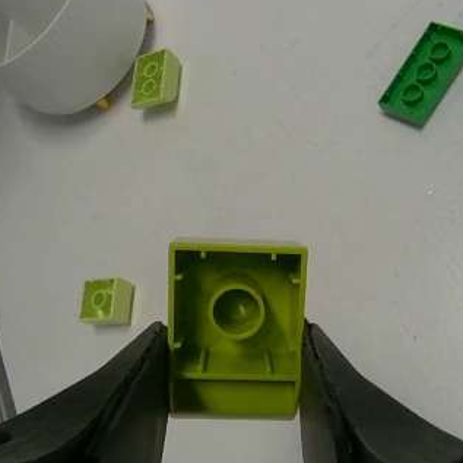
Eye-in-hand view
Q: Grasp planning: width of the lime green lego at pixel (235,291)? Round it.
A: About 0.03 metres.
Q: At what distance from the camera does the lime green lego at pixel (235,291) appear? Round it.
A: About 0.14 metres.
